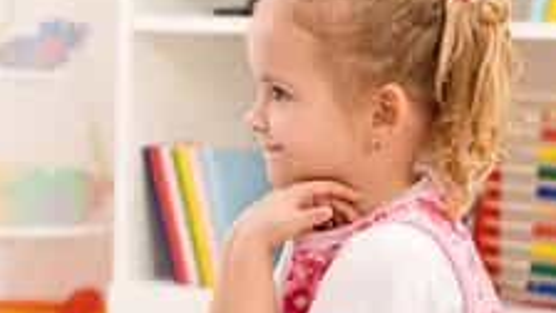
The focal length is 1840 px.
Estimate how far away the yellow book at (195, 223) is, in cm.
287.1
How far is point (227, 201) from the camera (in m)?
2.87
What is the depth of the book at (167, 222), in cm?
289.3
